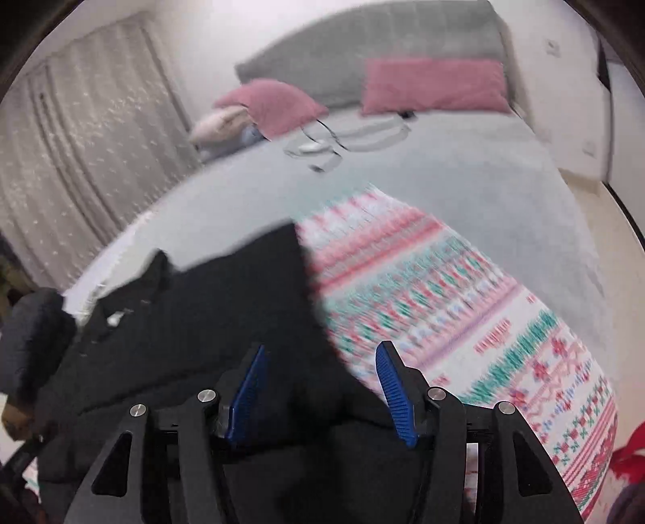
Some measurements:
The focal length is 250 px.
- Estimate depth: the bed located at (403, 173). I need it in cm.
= 37.6
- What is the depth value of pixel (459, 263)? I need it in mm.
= 207
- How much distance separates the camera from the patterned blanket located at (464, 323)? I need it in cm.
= 16.5
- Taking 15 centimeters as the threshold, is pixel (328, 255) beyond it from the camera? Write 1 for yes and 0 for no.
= 1
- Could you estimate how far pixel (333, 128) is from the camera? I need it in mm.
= 861
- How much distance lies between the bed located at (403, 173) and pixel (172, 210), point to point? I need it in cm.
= 78.2
